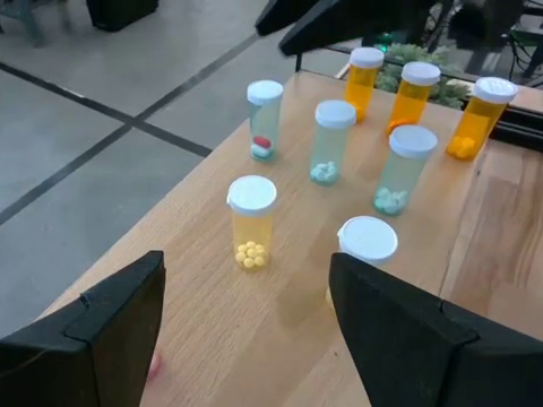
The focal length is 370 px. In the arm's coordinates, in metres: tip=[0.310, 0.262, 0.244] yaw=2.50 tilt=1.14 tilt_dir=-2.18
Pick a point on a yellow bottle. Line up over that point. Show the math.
Yellow bottle: at (494, 92)
Going straight down, the gripper lands at: (257, 396)
Error right in the picture ≈ 0.180 m
Error up in the picture ≈ 0.177 m
Picture right, in the arm's axes = (cos(yaw), sin(yaw)) = (cos(2.50), sin(2.50)) = (-0.801, 0.598)
Picture up, in the arm's axes = (-sin(yaw), cos(yaw)) = (-0.598, -0.801)
Move = error right * picture right + error up * picture up = 0.180 * (-0.801, 0.598) + 0.177 * (-0.598, -0.801) = (-0.250, -0.034) m
New position = tip + move = (0.310, 0.262) + (-0.250, -0.034) = (0.060, 0.228) m
Distance to move = sqrt((-0.250)^2 + (-0.034)^2) = 0.252 m
Already lined up (within 0.02 m)? 0.252 >= 0.02, so no
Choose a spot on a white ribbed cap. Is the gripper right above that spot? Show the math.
White ribbed cap: at (421, 72)
Going straight down, the gripper lands at: (257, 396)
Error right in the picture ≈ 0.140 m
Error up in the picture ≈ 0.210 m
Picture right, in the arm's axes = (cos(yaw), sin(yaw)) = (cos(2.50), sin(2.50)) = (-0.801, 0.598)
Picture up, in the arm's axes = (-sin(yaw), cos(yaw)) = (-0.598, -0.801)
Move = error right * picture right + error up * picture up = 0.140 * (-0.801, 0.598) + 0.210 * (-0.598, -0.801) = (-0.238, -0.084) m
New position = tip + move = (0.310, 0.262) + (-0.238, -0.084) = (0.072, 0.178) m
Distance to move = sqrt((-0.238)^2 + (-0.084)^2) = 0.252 m
Lined up (within 0.02 m)? 0.252 >= 0.02, so no
